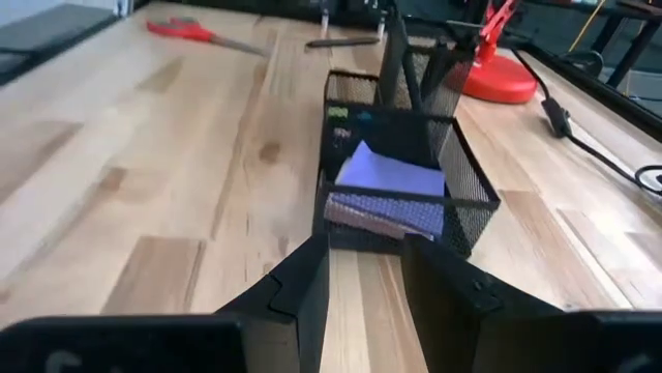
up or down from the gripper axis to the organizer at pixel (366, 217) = down
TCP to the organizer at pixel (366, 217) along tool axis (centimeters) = 9
